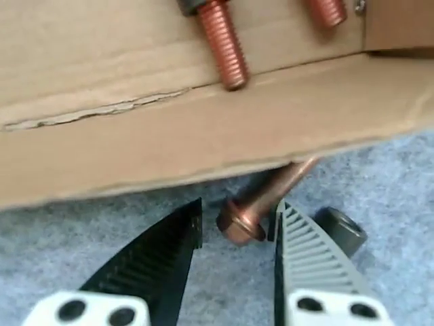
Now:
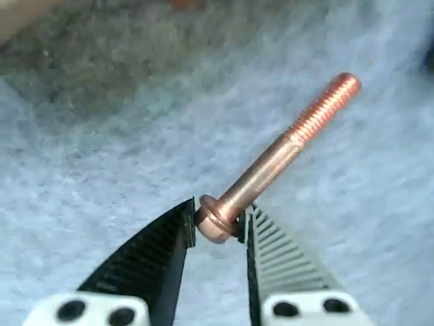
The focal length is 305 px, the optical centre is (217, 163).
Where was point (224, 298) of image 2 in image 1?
out of view
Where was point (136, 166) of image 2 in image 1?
[9, 283]
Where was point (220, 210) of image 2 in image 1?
moved
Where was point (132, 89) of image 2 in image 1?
[27, 219]
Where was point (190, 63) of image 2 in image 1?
[88, 214]
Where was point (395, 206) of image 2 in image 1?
out of view
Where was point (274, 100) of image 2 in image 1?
hidden
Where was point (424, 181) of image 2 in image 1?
out of view
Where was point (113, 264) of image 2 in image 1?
on the gripper
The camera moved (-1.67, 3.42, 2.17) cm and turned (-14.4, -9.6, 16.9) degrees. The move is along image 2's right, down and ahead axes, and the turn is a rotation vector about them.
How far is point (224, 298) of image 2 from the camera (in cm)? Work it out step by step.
Match in image 1: out of view, so can't triangulate
Depth ≈ 18.2 cm
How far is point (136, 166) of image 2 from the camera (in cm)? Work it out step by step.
Match in image 1: (9, 283)
Lens distortion: small
With the camera's turn undone = (9, 283) rotated by (14.4, 9.6, -16.9) degrees = (114, 235)
Shift in y = 235 - 166 = 69 px
Pixels from centre = 235 - 163 = 72 px
Depth = (focal length × move down - pixels from centre × move ahead) / shift = (305 × 3.42 - 72 × 2.17) / 69 = (1043.1 - 156.24) / 69 = 886.86 / 69 = 12.9 cm
